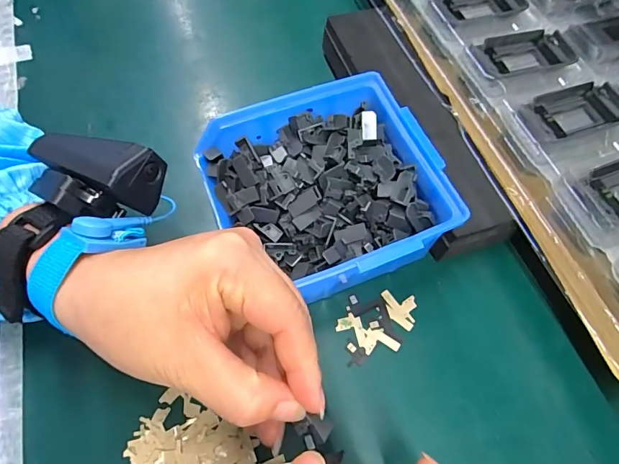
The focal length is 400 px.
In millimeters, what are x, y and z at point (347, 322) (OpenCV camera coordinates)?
(25, 58, 261)

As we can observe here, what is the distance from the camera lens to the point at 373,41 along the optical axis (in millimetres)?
331

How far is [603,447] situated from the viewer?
231 mm

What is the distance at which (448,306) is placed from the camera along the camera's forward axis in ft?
0.88

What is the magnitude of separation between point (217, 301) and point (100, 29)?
361 millimetres

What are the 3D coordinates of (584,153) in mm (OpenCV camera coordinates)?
(172, -49, 254)

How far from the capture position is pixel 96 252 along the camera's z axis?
181mm

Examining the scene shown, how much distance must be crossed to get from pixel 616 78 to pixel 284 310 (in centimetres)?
29.9

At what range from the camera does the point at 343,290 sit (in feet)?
0.89

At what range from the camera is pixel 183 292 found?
156 millimetres

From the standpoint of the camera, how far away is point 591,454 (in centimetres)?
23.0

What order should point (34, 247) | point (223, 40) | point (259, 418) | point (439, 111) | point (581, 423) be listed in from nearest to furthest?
point (259, 418)
point (34, 247)
point (581, 423)
point (439, 111)
point (223, 40)

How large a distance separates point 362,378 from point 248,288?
12.7cm

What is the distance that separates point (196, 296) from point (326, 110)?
16.9 centimetres

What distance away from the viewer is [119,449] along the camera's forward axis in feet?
0.75

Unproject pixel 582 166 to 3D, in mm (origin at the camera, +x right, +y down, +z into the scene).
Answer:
(168, -41, 250)

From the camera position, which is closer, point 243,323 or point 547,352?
point 243,323

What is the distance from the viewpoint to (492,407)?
238mm

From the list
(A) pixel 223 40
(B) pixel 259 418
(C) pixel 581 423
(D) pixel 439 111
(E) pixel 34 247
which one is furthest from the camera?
(A) pixel 223 40

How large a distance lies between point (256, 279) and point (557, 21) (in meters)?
0.32

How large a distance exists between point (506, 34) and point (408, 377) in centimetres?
25.8

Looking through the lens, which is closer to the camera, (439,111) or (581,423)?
(581,423)

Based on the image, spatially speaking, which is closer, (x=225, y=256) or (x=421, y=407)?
(x=225, y=256)
